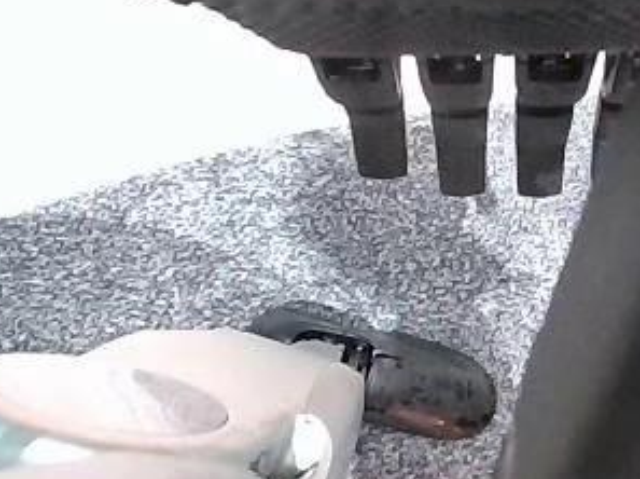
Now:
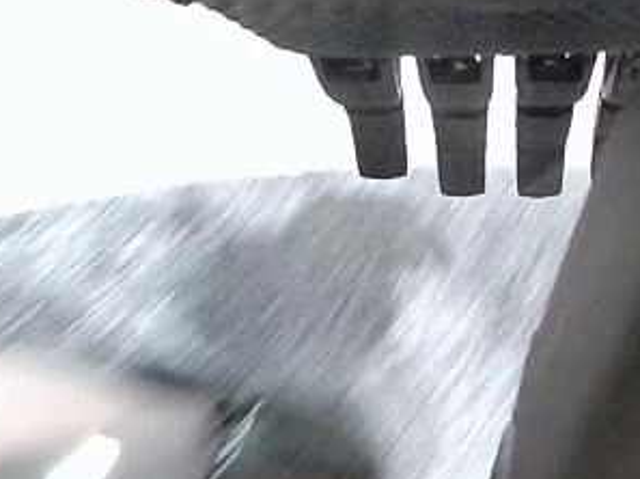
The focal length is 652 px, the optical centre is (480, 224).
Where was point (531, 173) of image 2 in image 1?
on the gripper
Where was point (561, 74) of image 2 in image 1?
on the gripper
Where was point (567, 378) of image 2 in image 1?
on the gripper
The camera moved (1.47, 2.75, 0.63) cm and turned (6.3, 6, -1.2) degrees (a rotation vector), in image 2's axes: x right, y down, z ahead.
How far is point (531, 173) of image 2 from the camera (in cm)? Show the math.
Same point in image 1: it moves with the camera, so can't triangulate
Depth ~ 20.3 cm
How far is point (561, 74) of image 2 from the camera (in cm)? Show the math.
Same point in image 1: it moves with the camera, so can't triangulate
Depth ~ 14.0 cm
